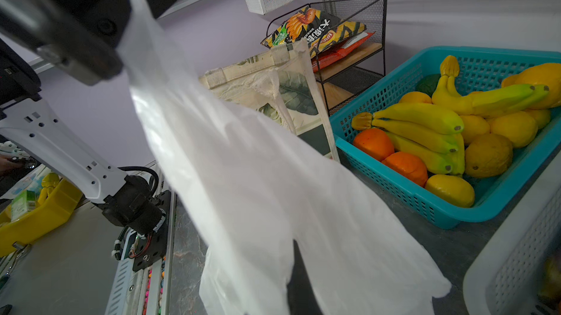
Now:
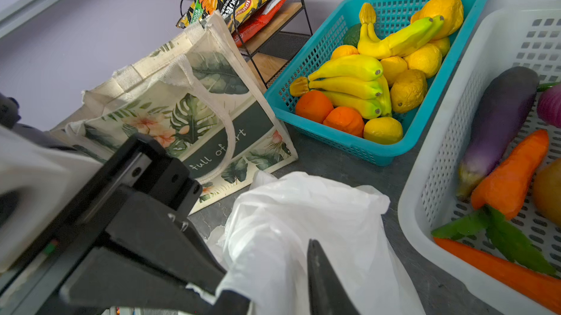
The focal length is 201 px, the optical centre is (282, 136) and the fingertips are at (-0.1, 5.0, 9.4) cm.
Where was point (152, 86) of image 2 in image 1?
[238, 90]
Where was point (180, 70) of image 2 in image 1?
[269, 83]
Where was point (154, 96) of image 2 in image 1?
[243, 99]
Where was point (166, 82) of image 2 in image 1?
[256, 90]
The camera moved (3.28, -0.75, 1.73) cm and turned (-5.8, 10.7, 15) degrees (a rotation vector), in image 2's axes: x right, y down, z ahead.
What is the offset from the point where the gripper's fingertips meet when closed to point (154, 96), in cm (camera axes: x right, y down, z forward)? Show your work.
Match in image 1: (243, 99)
Lens distortion: small
Without the rotation = (243, 99) rotated by (5.8, -10.7, -15) degrees = (189, 92)
Shift in x = 189 − 154 = 35 px
Pixels from centre = 189 − 282 = -93 px
Depth = (focal length × move right − pixels from centre × move ahead) / shift = (201 × 3.28 − (-93) × 1.73) / 35 = (659.28 − (-160.89)) / 35 = 820.17 / 35 = 23.4 cm
Right of the camera ≈ -15.0 cm
Down from the camera ≈ -4.4 cm
Offset = (right, down, depth) − fingertips = (-15.0, -4.4, 23.4) − (-0.1, 5.0, 9.4) = (-14.9, -9.4, 14.0) cm
Would closing now pinch that exact spot? no
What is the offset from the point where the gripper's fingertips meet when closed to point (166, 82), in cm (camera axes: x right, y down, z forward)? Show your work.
Match in image 1: (256, 90)
Lens distortion: small
Without the rotation = (256, 90) rotated by (5.8, -10.7, -15) degrees = (201, 80)
Shift in x = 201 − 166 = 35 px
Pixels from centre = 201 − 282 = -81 px
Depth = (focal length × move right − pixels from centre × move ahead) / shift = (201 × 3.28 − (-81) × 1.73) / 35 = (659.28 − (-140.13)) / 35 = 799.41 / 35 = 22.8 cm
Right of the camera ≈ -13.2 cm
Down from the camera ≈ -5.8 cm
Offset = (right, down, depth) − fingertips = (-13.2, -5.8, 22.8) − (-0.1, 5.0, 9.4) = (-13.1, -10.8, 13.4) cm
Would closing now pinch that exact spot? no
